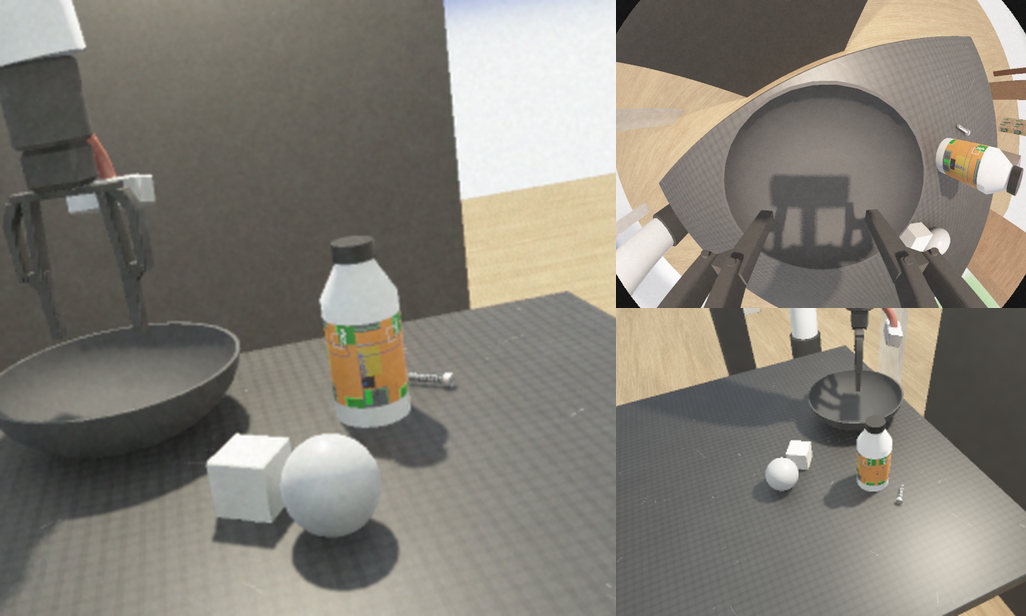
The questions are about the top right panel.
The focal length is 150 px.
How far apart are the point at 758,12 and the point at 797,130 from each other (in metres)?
0.435

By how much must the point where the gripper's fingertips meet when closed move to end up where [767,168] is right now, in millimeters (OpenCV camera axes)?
(-56, -27, 58)

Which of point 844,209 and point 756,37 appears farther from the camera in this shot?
point 756,37

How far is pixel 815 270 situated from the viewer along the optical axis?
20.5 centimetres

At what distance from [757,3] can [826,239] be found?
550mm

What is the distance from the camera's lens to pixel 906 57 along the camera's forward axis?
141 millimetres

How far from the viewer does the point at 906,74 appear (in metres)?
0.146

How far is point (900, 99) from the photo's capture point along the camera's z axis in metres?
0.153

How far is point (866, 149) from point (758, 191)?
0.417 feet

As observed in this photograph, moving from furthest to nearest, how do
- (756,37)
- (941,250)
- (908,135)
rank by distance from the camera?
(756,37)
(941,250)
(908,135)

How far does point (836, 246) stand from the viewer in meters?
0.161

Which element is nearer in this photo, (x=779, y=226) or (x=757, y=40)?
(x=779, y=226)

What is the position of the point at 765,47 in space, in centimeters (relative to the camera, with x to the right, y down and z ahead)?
(-22.6, -43.8, 47.1)

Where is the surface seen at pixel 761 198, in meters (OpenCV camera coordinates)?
(-0.066, 0.049, 0.152)

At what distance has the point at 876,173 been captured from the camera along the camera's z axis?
0.527 feet

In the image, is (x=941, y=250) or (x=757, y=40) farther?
(x=757, y=40)

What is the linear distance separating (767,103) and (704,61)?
0.507 metres

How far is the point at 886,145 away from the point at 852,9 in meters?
0.642

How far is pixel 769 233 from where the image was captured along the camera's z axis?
148mm

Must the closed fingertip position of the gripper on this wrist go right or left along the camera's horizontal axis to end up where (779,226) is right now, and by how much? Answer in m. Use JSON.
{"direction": "left", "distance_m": 0.049}

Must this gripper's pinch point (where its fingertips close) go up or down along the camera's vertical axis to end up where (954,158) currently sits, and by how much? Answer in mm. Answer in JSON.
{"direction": "up", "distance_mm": 37}

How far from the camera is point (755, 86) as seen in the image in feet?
2.596

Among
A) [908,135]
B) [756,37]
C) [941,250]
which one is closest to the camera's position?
[908,135]

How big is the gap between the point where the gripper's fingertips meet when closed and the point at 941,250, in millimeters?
241

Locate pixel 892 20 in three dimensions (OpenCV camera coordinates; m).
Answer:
(0.610, -1.141, 0.784)

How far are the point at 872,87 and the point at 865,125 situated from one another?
0.051 metres

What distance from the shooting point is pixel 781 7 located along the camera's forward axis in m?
0.281
